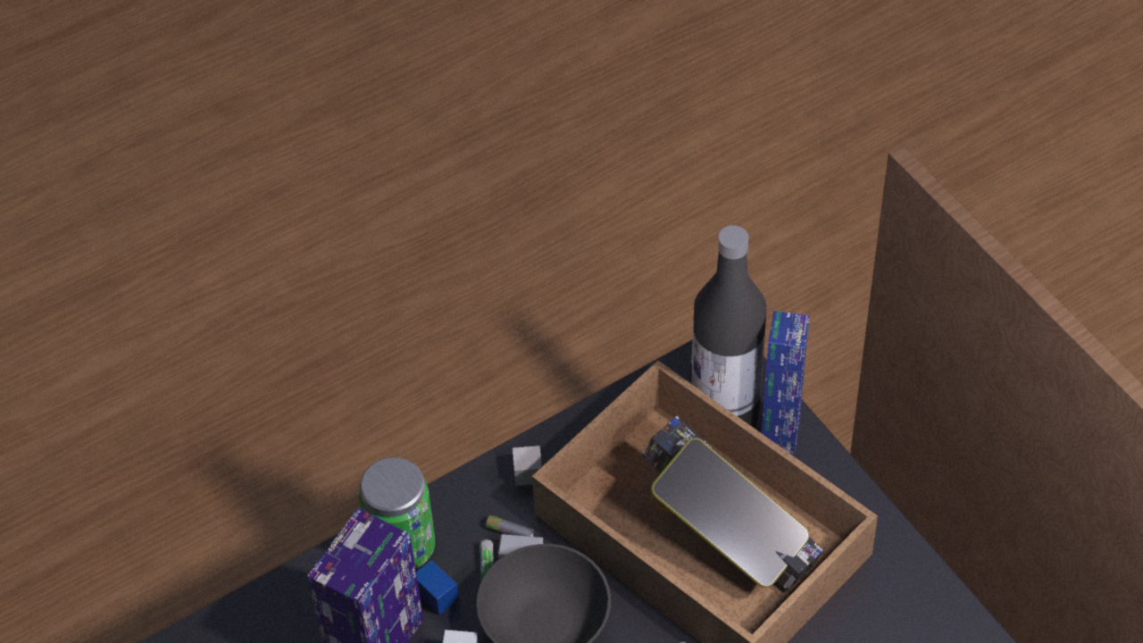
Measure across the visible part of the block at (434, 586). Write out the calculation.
Actual span ≈ 4.9 cm
Edge pixels: (418, 570), (452, 604)
Span in pixels = √((452 − 418)² + (604 − 570)²) = 48 px
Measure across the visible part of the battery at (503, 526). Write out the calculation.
Actual span ≈ 5.2 cm
Edge pixels: (486, 520), (532, 536)
Span in pixels = √((532 − 486)² + (536 − 520)²) = 49 px
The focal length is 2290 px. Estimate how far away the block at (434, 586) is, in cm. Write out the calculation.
Distance from the camera = focal length × actual span / span in pixels = 2290 × 4.9 / 48 = 233.8 cm
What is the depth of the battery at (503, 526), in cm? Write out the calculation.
Distance from the camera = focal length × actual span / span in pixels = 2290 × 5.2 / 49 = 243.0 cm
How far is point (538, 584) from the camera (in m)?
2.391
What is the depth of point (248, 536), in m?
3.547
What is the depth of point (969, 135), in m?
4.007
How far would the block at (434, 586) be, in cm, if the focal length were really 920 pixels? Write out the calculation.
Distance from the camera = focal length × actual span / span in pixels = 920 × 4.9 / 48 = 93.9 cm
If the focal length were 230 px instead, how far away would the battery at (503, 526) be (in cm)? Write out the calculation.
Distance from the camera = focal length × actual span / span in pixels = 230 × 5.2 / 49 = 24.4 cm
